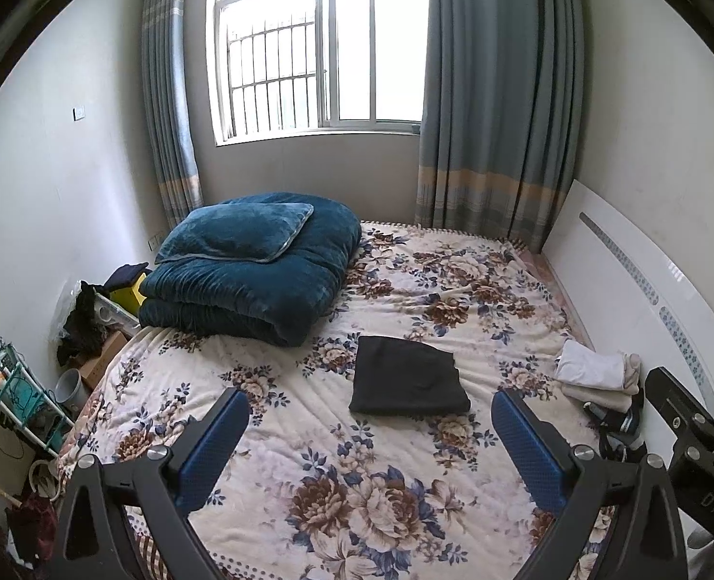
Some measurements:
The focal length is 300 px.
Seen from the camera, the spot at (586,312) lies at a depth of 99.4 cm.
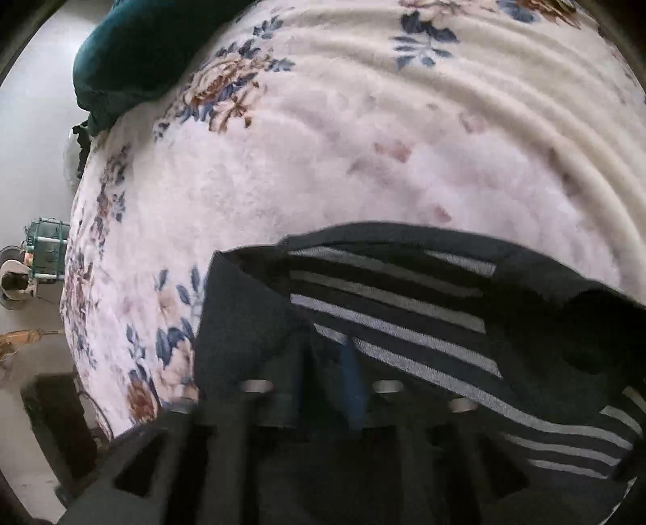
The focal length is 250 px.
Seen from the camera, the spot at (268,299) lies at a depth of 12.2 cm.
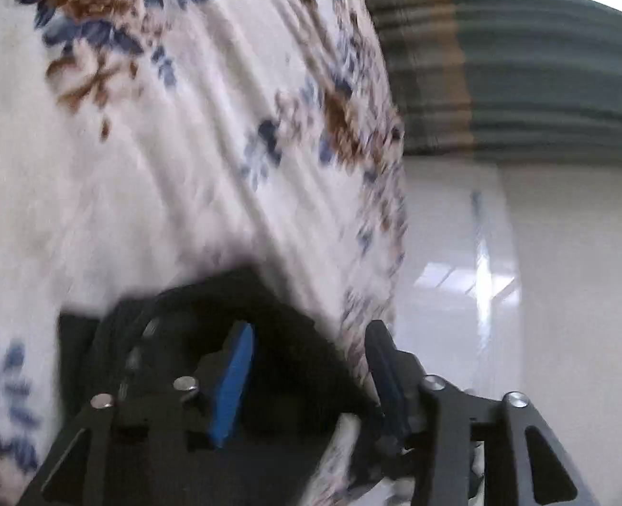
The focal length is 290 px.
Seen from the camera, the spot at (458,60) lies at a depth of 90.3 cm.
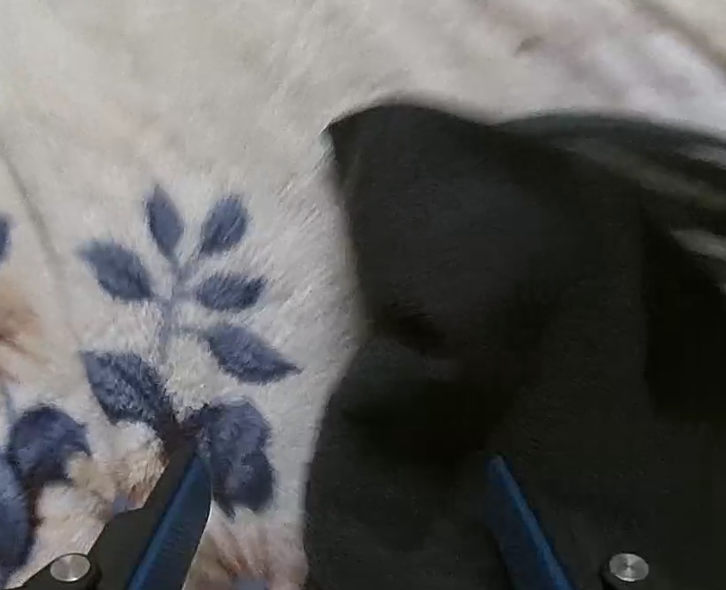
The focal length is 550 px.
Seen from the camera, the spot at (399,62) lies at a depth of 18.0 cm.
